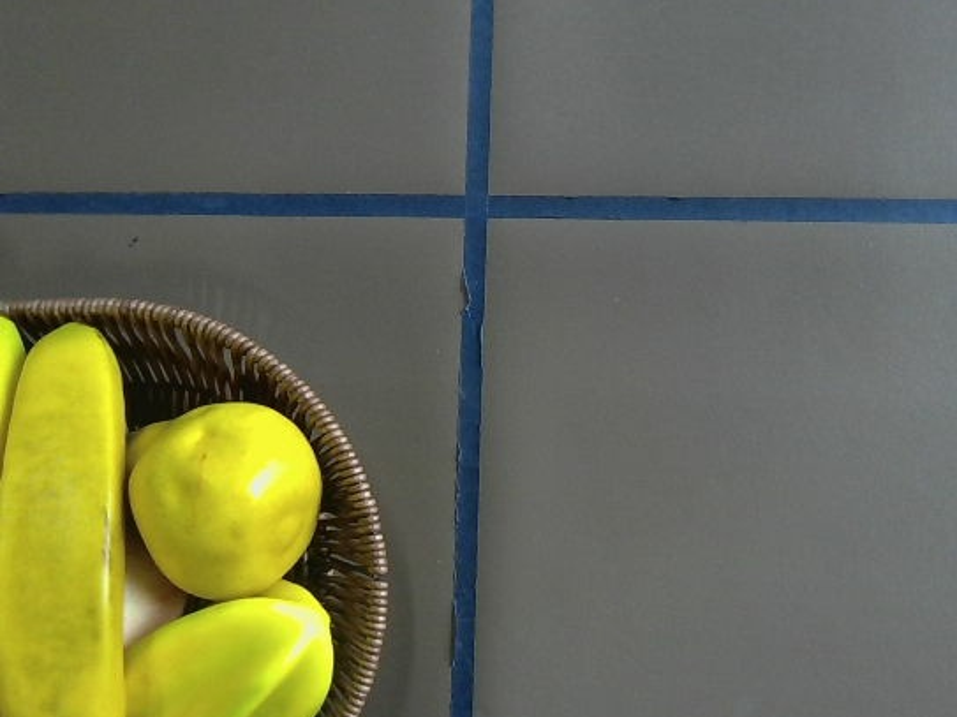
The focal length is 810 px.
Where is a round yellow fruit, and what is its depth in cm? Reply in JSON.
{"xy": [224, 497], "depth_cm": 28.6}
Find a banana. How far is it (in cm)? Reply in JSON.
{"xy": [62, 559], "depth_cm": 27.5}
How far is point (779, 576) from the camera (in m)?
0.353
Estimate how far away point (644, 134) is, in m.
0.352
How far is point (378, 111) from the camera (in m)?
0.361
